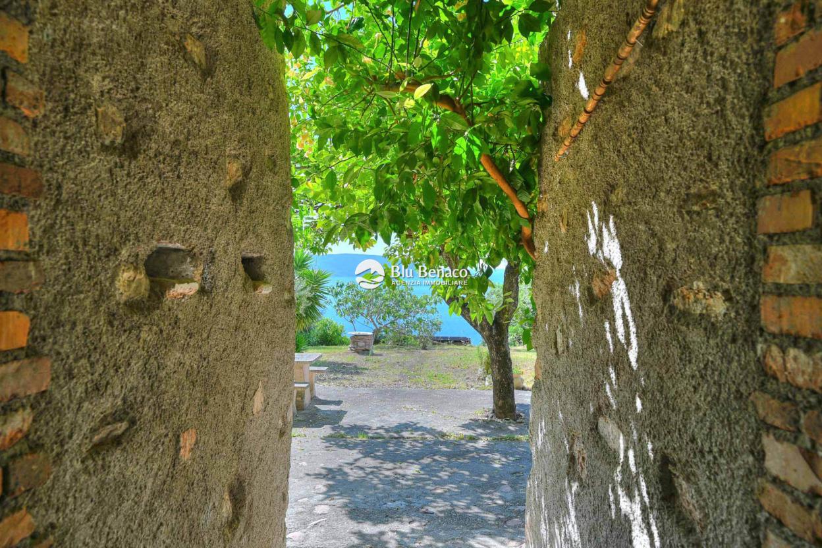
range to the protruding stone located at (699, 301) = 1.76 m.
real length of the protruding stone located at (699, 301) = 0.14 m.
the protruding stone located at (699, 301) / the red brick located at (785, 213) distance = 0.29 m.
